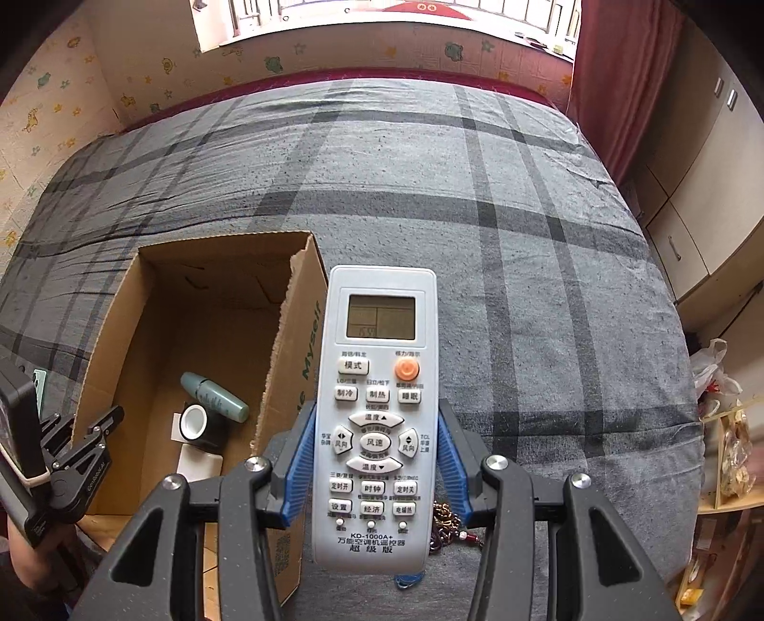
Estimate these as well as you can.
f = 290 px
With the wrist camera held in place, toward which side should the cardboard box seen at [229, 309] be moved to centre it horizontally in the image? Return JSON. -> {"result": "right"}
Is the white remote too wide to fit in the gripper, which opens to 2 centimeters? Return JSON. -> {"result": true}
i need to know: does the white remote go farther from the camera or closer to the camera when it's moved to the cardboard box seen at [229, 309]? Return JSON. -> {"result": "farther"}
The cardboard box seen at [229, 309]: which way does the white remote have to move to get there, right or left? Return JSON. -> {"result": "left"}
